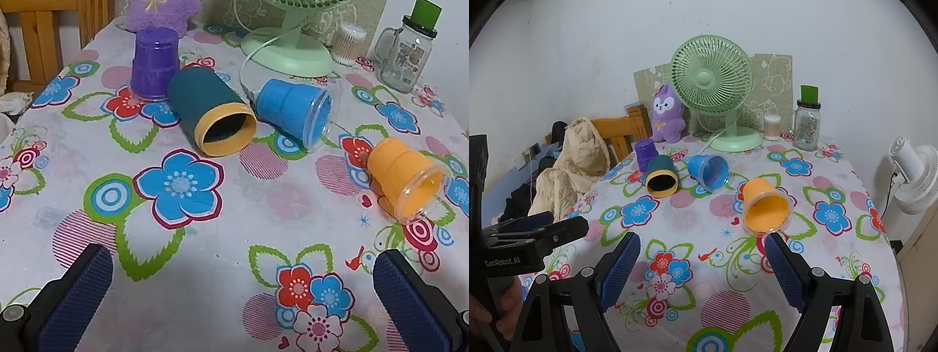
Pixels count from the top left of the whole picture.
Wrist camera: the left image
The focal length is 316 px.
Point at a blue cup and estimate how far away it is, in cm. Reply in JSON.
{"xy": [292, 108], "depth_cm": 33.8}
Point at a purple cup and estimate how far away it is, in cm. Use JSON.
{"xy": [155, 61], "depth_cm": 34.6}
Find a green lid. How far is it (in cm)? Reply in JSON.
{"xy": [426, 12], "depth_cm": 44.7}
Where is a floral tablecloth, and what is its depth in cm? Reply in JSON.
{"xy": [216, 311], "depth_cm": 21.0}
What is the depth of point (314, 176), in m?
0.332
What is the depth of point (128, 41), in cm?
49.5
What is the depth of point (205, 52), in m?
0.505
